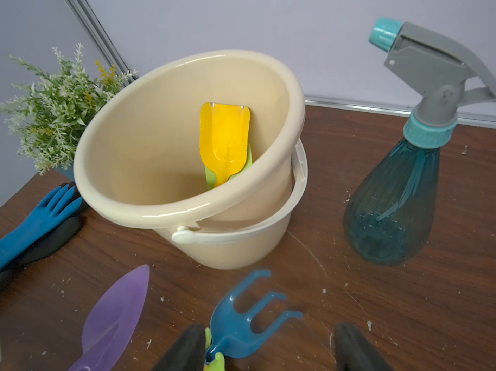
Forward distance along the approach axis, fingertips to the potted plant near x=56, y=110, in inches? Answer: 9.7in
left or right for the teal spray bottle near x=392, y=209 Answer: Right
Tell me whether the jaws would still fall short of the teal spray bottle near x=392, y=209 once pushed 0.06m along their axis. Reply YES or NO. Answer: YES
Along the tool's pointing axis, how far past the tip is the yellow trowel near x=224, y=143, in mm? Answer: 263mm
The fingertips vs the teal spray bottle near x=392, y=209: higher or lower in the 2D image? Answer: Lower
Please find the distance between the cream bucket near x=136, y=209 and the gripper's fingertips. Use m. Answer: 0.133m
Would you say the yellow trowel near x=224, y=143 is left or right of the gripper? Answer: Left
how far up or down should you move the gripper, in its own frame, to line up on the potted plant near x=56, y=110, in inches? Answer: 2.0in up
